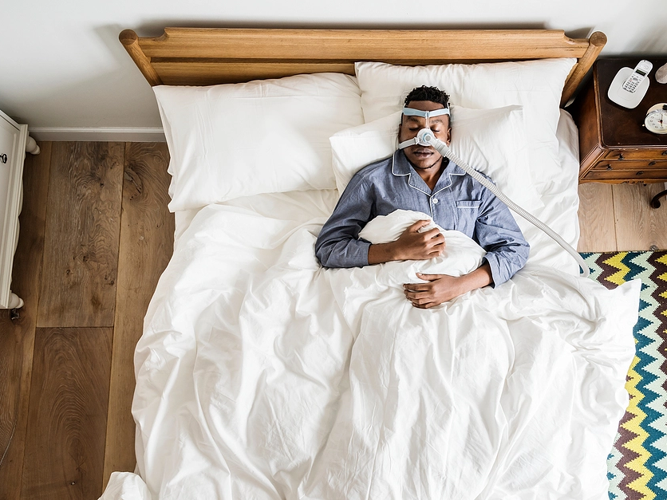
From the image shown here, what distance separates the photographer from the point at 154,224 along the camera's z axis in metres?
2.00

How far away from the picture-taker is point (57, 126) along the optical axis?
202 centimetres

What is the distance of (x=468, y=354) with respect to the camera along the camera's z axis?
1270 millimetres

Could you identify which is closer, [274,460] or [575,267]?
[274,460]

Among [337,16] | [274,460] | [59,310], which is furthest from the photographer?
[59,310]

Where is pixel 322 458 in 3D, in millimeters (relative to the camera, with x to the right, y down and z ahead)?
(-27, 518, 1241)

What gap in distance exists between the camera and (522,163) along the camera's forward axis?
5.24ft

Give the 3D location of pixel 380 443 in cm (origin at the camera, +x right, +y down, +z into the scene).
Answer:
(11, 46, 119)

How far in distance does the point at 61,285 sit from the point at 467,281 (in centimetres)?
153

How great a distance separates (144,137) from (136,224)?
0.37m

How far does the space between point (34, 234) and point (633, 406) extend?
93.3 inches

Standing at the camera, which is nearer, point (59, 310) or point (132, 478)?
point (132, 478)

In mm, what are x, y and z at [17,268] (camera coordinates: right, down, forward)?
(-1240, 72, 1967)

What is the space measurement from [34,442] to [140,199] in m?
0.97

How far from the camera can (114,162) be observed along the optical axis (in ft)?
6.79

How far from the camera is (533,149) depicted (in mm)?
1678

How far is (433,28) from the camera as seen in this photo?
162 cm

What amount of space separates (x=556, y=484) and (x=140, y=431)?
3.64ft

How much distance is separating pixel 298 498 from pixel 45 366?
1202 millimetres

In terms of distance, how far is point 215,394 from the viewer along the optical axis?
1.31 metres

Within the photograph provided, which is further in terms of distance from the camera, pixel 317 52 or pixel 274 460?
pixel 317 52

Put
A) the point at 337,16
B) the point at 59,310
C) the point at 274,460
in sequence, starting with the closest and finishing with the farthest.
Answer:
the point at 274,460
the point at 337,16
the point at 59,310

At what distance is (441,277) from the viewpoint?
1.42 metres
